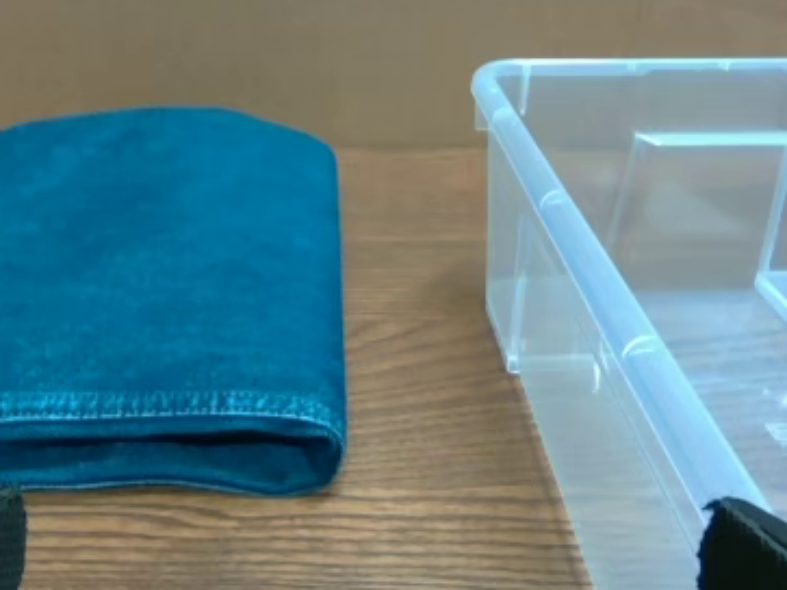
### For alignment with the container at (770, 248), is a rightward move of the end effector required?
yes

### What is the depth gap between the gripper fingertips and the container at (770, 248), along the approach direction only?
31.2cm

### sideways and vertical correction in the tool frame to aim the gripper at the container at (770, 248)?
24.4cm right, then 9.7cm down

